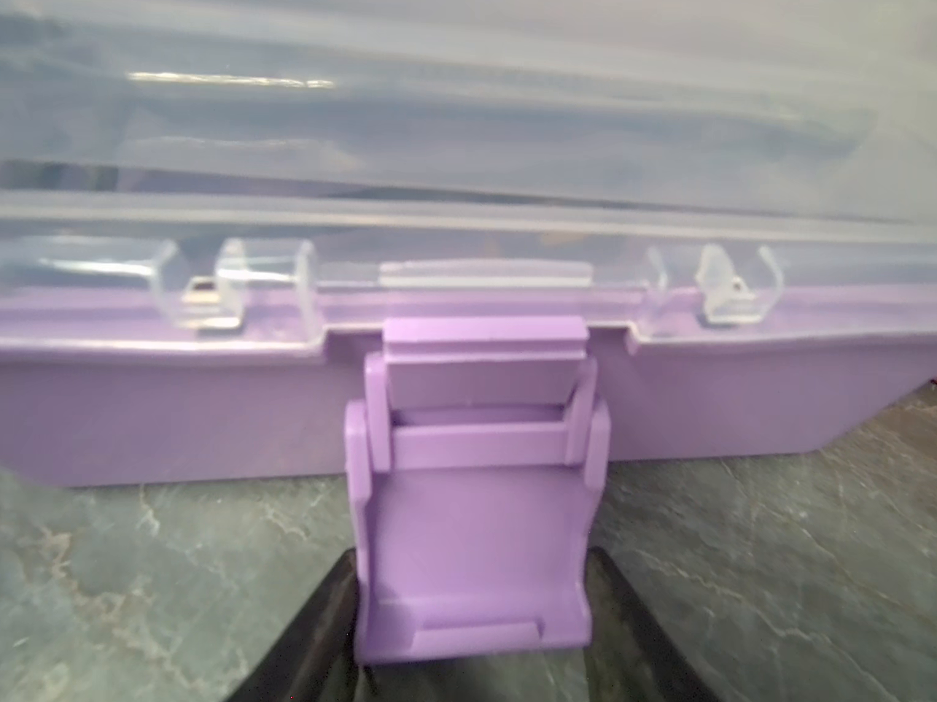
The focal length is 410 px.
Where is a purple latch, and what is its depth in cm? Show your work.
Position in the image: (479, 423)
Edge pixels: (350, 493), (604, 479)
Span in pixels = sqrt((604 - 350)^2 + (493 - 479)^2) = 254 px
Real span ≈ 4.9 cm
Depth = focal length * real span / span in pixels = 410 * 4.9 / 254 = 7.9 cm
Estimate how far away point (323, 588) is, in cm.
8.0
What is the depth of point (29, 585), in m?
0.103
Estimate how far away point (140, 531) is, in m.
0.111
